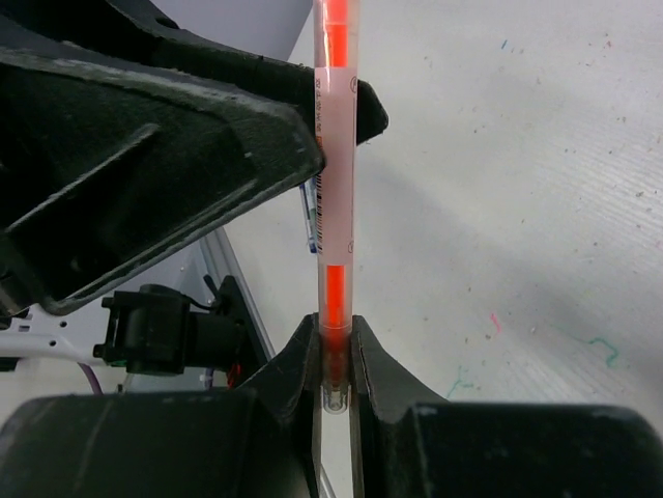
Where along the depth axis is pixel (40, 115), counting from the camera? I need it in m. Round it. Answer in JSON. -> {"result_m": 0.09}
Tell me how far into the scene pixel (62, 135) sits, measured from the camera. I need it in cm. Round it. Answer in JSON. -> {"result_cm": 9}
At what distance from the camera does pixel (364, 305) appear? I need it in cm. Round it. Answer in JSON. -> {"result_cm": 35}
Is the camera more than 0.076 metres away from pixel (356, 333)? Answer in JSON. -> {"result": true}
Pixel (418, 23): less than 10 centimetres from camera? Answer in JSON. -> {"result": false}
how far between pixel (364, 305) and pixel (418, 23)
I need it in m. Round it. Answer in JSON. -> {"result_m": 0.26}
